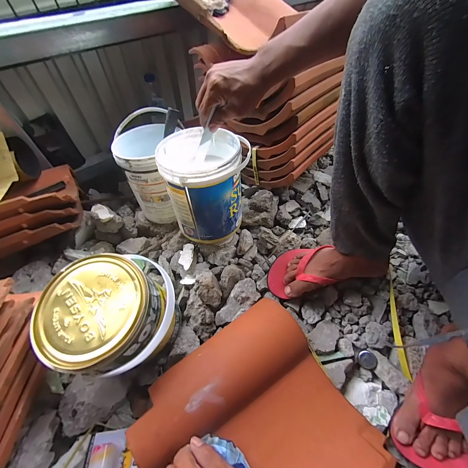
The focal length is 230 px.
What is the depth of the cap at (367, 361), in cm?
47.1
